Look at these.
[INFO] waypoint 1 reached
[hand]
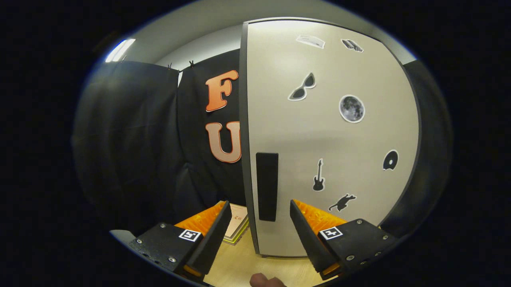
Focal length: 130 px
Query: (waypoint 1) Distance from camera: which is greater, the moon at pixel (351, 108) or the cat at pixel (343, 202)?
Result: the cat
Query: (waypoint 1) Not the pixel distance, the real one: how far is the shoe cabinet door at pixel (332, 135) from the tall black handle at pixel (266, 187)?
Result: ~0.126 m
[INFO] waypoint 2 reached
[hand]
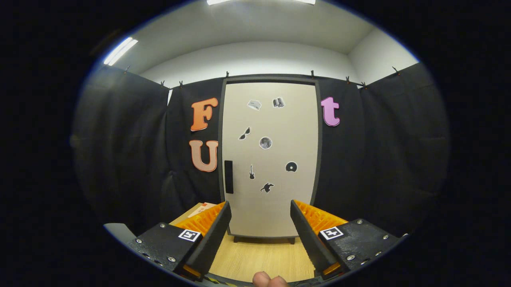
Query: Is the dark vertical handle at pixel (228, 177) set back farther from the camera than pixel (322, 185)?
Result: no
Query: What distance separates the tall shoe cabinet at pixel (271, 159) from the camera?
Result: ~0.423 m
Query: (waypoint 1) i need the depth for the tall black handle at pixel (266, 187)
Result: ~0.187 m
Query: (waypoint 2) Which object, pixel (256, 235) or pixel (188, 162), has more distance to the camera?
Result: pixel (188, 162)
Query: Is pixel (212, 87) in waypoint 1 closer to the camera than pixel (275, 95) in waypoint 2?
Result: no
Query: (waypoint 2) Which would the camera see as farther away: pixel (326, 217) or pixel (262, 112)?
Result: pixel (262, 112)
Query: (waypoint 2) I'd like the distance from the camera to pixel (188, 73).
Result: ~1.053 m
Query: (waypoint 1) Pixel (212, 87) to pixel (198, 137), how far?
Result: ~0.415 m
